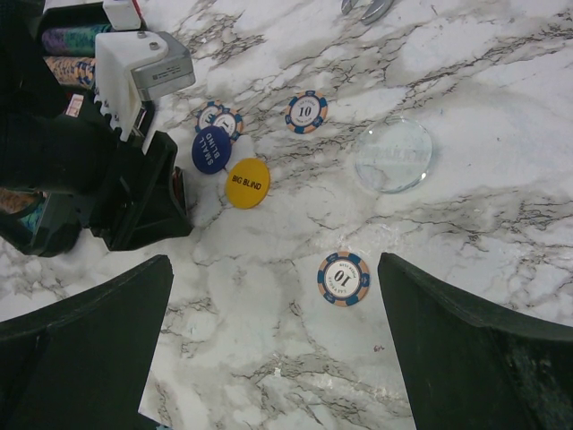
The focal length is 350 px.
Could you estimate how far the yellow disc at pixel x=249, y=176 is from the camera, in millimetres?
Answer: about 320 mm
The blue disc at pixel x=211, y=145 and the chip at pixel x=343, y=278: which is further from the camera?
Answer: the blue disc
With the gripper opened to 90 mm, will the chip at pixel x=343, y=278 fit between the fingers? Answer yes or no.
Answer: yes
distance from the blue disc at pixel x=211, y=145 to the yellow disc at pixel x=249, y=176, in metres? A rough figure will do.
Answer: about 0.06 m
